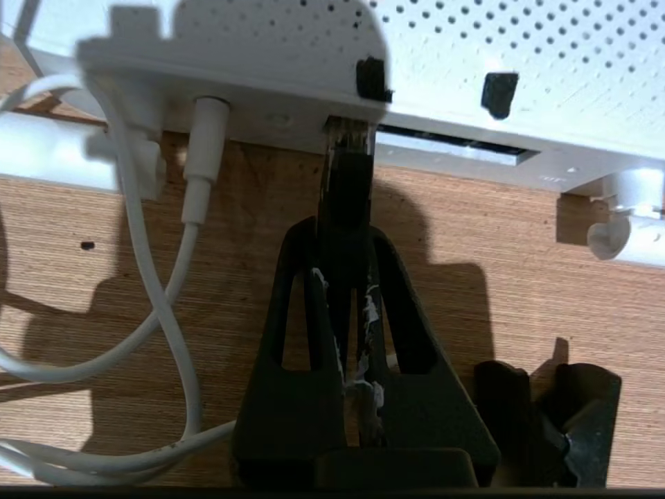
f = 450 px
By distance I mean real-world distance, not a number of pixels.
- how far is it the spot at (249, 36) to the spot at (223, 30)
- 0.2 inches
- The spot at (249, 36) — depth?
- 3.8 inches
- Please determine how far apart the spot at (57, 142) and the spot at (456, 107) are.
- 3.7 inches
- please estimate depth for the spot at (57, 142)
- 4.0 inches
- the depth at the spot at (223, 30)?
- 3.7 inches
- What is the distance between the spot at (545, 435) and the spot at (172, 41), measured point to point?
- 5.1 inches
